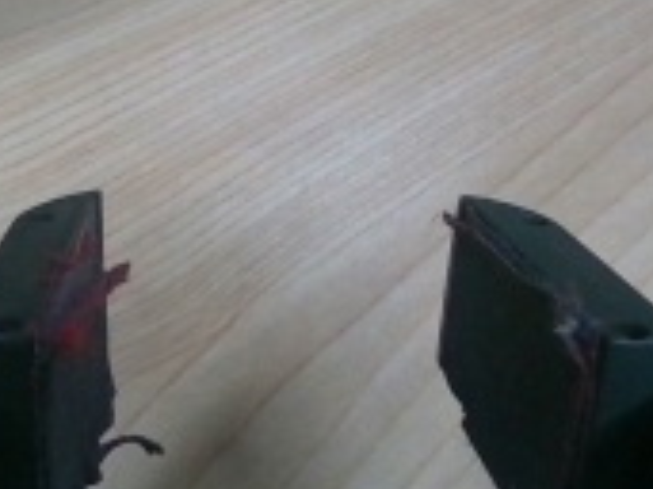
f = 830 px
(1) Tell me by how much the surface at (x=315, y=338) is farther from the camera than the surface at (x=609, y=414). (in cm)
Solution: 6 cm
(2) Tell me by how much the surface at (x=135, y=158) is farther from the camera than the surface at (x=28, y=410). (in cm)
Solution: 8 cm
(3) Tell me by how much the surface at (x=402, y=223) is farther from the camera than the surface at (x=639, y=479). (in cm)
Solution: 8 cm
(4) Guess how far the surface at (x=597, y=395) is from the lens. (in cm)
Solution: 8 cm
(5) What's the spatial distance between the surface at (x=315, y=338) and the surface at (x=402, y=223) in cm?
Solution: 3 cm
